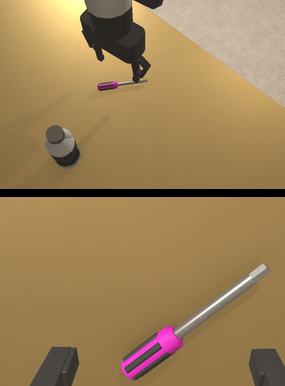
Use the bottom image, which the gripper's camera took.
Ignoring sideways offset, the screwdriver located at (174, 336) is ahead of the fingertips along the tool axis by 3.1cm.
